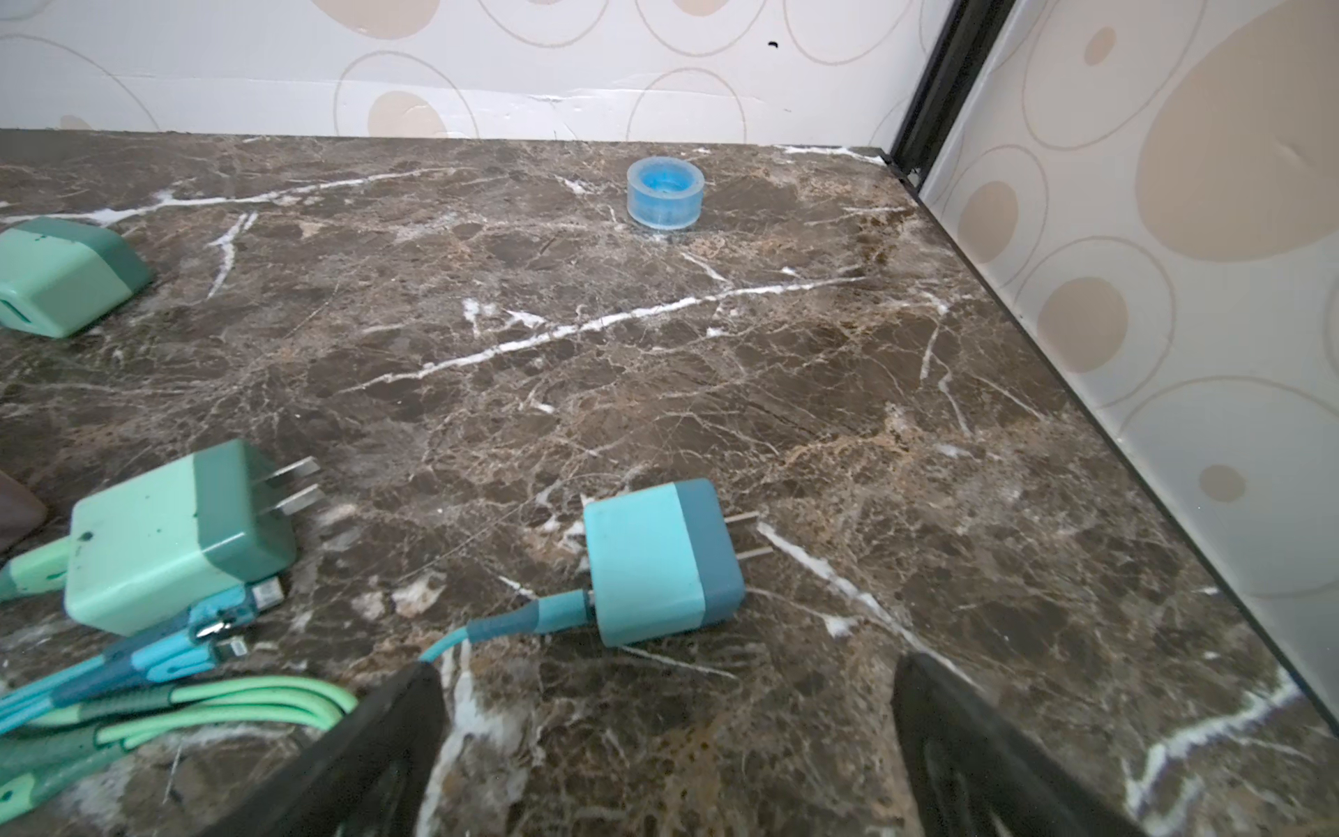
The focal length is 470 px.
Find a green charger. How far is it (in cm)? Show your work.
Pixel: (183, 533)
Endpoints: (136, 477), (189, 605)
Apparent size = sqrt((189 - 136)^2 + (605 - 477)^2) = 139 px
True size ≈ 4.2 cm
Distance from the camera = focal length * true size / apparent size = 470 * 4.2 / 139 = 14.2 cm
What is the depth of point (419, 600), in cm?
15.7
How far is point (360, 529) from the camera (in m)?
0.169
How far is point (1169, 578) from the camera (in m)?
0.184
